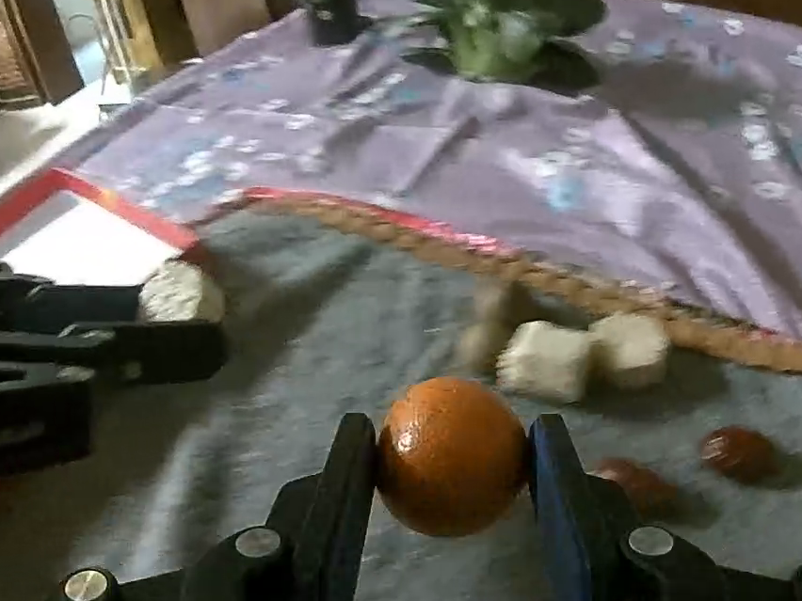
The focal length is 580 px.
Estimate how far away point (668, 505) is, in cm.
17.6
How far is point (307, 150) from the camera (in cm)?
39.3
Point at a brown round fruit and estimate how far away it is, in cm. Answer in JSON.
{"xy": [448, 438], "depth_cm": 11.1}
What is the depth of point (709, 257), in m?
0.258
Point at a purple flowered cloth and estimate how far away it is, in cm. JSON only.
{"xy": [679, 180], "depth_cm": 28.6}
